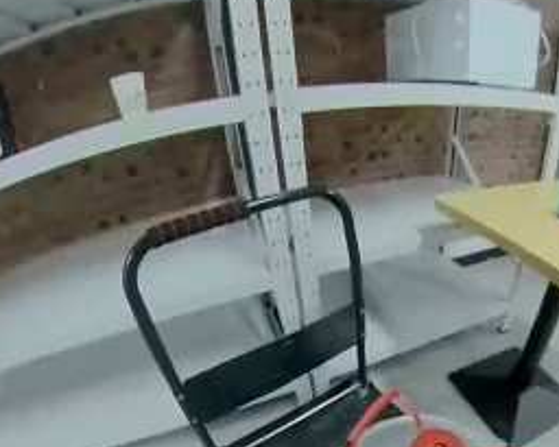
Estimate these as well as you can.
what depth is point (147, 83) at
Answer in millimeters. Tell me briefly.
From the lens, point (147, 83) is about 1255 millimeters away.
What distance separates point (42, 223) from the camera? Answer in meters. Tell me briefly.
The estimated depth of point (42, 223) from the camera is 1.301 meters.
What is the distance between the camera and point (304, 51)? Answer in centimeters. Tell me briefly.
Seen from the camera, point (304, 51) lies at a depth of 135.5 centimeters.
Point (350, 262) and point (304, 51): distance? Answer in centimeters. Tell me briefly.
The 3D distance between point (350, 262) and point (304, 51) comes to 98.8 centimeters.
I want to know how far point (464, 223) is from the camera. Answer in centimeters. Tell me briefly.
From the lens, point (464, 223) is about 80.6 centimeters away.
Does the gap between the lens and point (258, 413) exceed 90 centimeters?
Yes.
